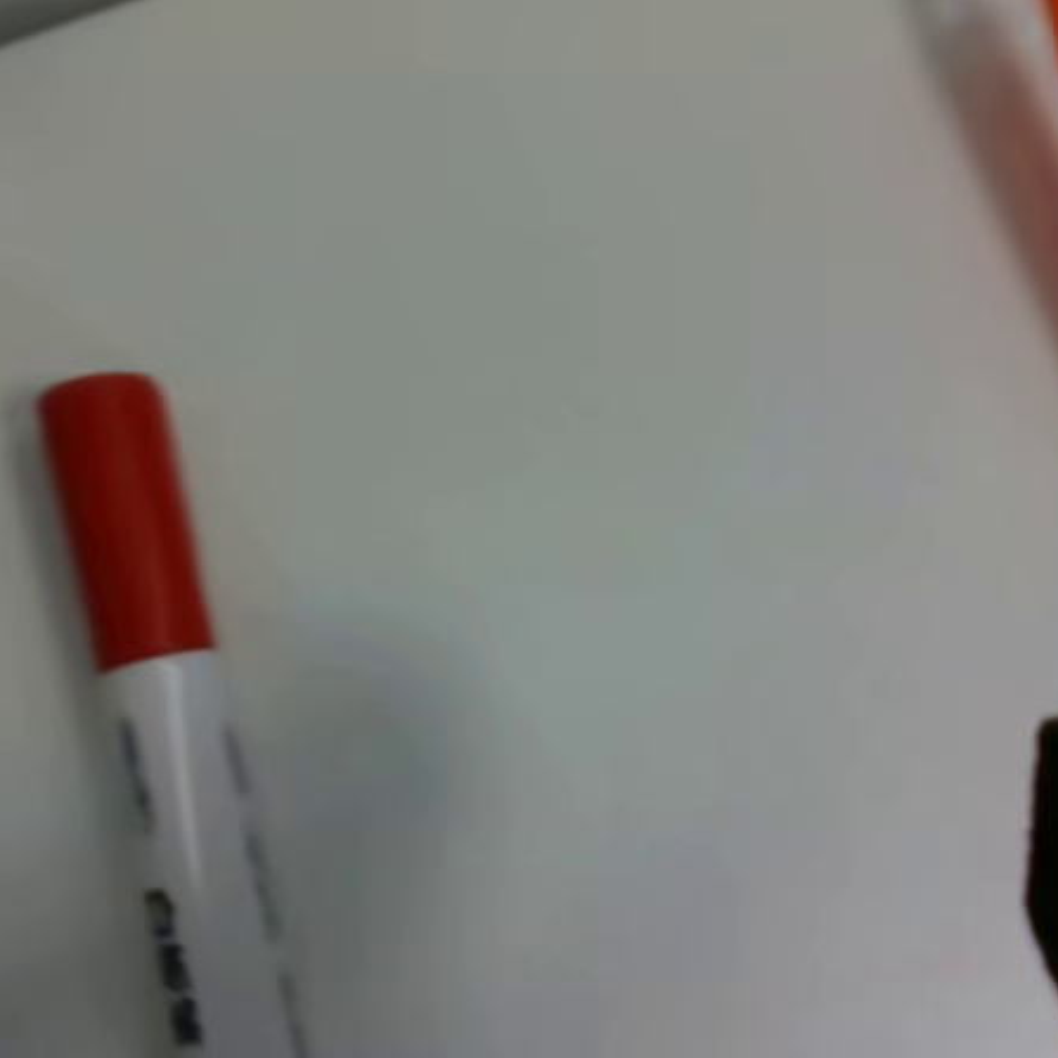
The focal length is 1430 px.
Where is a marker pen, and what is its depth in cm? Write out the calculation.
Location: (202, 862)
Opposite edges: (115, 734), (226, 710)
Apparent size = √((226 - 115)² + (734 - 710)²) = 114 px
Real size ≈ 1.4 cm
Distance = focal length · real size / apparent size = 1430 · 1.4 / 114 = 17.6 cm
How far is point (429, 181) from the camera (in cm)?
21.5
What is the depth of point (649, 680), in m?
0.201
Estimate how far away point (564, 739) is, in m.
0.197
